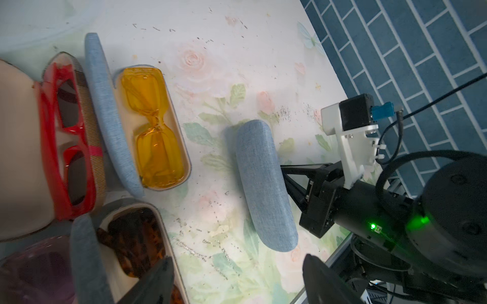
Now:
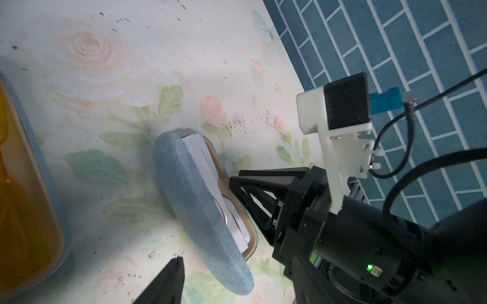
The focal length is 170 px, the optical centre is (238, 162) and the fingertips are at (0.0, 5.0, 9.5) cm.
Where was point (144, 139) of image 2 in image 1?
[222, 119]
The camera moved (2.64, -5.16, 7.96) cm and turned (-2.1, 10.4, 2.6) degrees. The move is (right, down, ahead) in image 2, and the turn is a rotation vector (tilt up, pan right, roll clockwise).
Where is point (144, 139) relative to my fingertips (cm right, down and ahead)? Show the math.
Same point in image 1: (222, 119)
Lens distortion: small
Without the rotation = (222, 119) rotated by (2.1, -10.4, -2.6) degrees = (187, 112)
Parallax in x = 187 - 144 = 43 px
Pixels from centre = 187 - 238 = -51 px
Depth = (focal length * move right - pixels from centre * move ahead) / parallax = (170 * 2.64 - (-51) * 7.96) / 43 = (448.8 - (-405.96)) / 43 = 854.76 / 43 = 19.9 cm
Right of the camera = (x - centre x) * depth / focal length = (144 - 238) * 19.9 / 170 = -11.0 cm
Down from the camera = (y - centre y) * depth / focal length = (139 - 162) * 19.9 / 170 = -2.7 cm
Offset = (right, down, depth) - fingertips = (-11.0, -2.7, 19.9) - (0.0, 5.0, 9.5) = (-11.0, -7.7, 10.4) cm
Between the fingers? no
